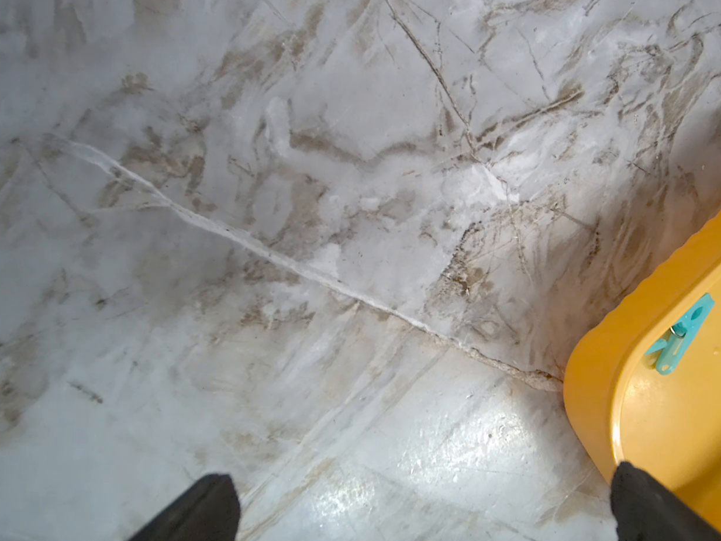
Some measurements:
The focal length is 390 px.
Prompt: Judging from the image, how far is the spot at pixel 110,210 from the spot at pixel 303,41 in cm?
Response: ~12.9 cm

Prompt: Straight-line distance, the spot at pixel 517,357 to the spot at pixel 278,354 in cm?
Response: ~13.9 cm

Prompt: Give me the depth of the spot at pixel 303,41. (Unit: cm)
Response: ~22.4 cm

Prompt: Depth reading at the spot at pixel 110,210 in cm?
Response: ~22.3 cm

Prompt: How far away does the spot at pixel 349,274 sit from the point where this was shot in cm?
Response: ~22.5 cm

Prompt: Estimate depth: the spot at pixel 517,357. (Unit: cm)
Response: ~22.8 cm

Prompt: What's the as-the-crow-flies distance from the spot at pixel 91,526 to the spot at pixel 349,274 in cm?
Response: ~17.2 cm

